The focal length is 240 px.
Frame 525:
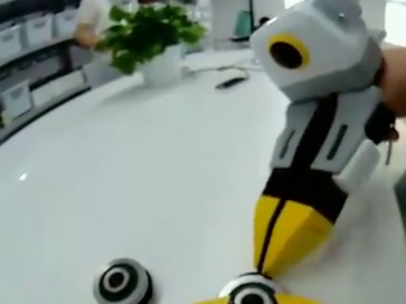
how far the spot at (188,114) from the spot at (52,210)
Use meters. 0.294
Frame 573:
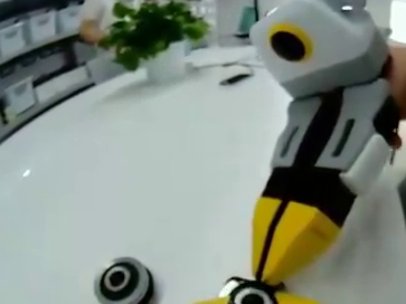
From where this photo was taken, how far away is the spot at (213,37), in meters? 4.313
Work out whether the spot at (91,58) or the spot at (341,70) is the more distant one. spot at (91,58)
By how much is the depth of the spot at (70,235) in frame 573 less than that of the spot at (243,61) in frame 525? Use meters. 0.814
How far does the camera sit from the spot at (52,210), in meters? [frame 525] 0.256
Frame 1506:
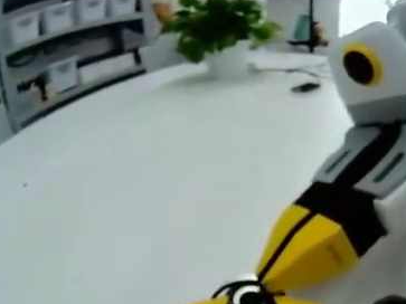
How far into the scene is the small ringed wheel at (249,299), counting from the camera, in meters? 0.110
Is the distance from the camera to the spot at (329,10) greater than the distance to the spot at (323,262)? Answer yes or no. yes
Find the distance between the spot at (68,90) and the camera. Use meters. 1.954
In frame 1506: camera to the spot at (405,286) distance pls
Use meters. 0.100
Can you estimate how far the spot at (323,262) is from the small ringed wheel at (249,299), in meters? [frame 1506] 0.048
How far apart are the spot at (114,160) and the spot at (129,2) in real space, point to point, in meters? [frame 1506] 2.270
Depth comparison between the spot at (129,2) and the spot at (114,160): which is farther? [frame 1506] spot at (129,2)
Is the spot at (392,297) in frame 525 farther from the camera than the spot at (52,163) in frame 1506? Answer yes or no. no
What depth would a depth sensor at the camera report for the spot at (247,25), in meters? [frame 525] 1.807
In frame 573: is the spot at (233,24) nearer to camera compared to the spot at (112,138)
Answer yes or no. no
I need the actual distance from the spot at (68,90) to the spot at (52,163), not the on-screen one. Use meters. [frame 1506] 1.973
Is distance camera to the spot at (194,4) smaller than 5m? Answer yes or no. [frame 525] yes
